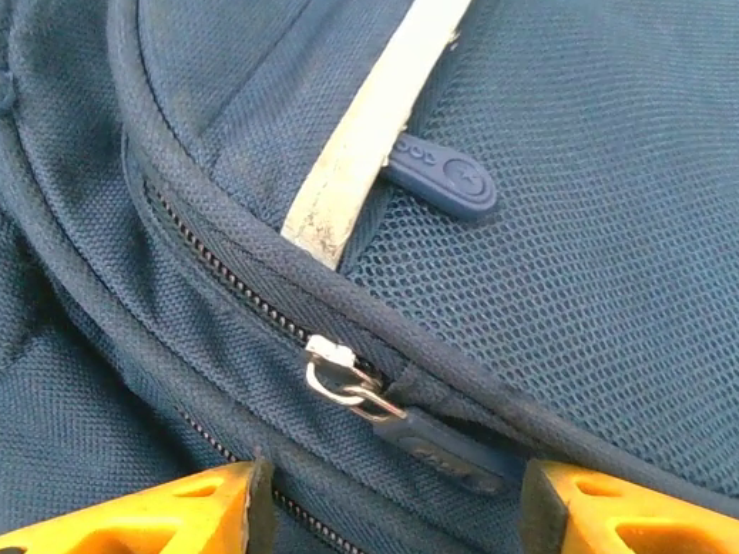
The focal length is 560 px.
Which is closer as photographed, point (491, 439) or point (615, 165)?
point (491, 439)

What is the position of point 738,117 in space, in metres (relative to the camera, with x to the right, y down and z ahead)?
(0.101, -0.044, 0.149)

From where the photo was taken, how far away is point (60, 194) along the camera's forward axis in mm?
95

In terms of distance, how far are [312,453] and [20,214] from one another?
63 millimetres

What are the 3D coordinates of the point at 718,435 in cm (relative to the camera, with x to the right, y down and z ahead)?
(6.6, 3.0, 10.2)

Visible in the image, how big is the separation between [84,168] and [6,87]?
0.019 metres

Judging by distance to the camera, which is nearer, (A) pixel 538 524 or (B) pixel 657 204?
(A) pixel 538 524

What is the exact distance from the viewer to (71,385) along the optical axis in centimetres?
10.1

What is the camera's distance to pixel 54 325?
0.102 metres

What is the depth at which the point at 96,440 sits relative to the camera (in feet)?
0.330

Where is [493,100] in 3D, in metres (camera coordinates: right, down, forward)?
(0.026, -0.037, 0.117)

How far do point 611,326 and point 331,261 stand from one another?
0.056m

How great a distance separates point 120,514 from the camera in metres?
0.073

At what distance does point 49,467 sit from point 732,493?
12.4cm

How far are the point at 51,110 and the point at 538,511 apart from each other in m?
0.105

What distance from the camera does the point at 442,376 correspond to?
8.5 cm

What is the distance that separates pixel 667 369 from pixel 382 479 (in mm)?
58

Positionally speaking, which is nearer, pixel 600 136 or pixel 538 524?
pixel 538 524

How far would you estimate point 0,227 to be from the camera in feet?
0.326

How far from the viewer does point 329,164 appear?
92mm

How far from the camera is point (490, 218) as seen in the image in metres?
0.103
